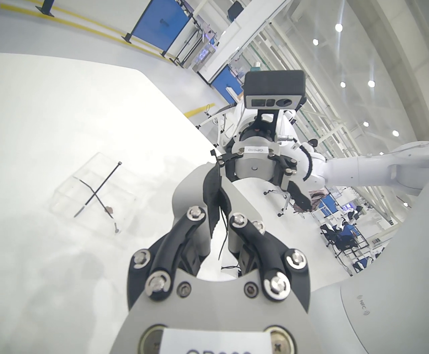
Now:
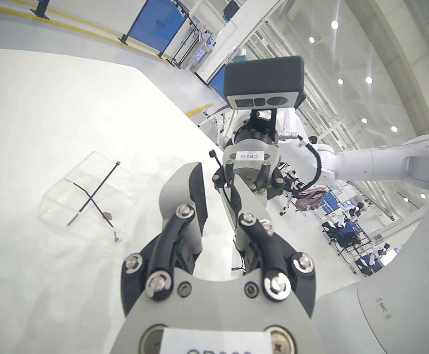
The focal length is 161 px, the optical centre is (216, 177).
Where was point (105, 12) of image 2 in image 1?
[109, 11]
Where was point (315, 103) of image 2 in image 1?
[317, 105]
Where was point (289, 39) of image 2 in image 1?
[292, 41]
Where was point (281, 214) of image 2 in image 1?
[278, 215]
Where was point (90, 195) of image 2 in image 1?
[94, 191]
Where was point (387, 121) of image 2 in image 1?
[388, 126]
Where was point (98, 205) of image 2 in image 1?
[101, 200]
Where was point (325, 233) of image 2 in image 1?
[323, 235]
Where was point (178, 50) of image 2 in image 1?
[182, 50]
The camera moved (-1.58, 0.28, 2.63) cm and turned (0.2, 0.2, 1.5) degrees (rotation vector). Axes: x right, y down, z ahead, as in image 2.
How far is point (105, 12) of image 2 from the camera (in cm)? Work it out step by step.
Same point in image 1: (109, 11)
Lens distortion: too large to triangulate
Estimated depth: about 192.5 cm
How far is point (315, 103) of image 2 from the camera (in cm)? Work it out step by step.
Same point in image 1: (317, 105)
Lens distortion: small
Corrected for the turn = (317, 105) rotated by (-0.2, -0.2, -1.5) degrees = (314, 103)
Parallax in x = 314 - 315 = -1 px, too small to triangulate
Estimated depth: about 463.4 cm
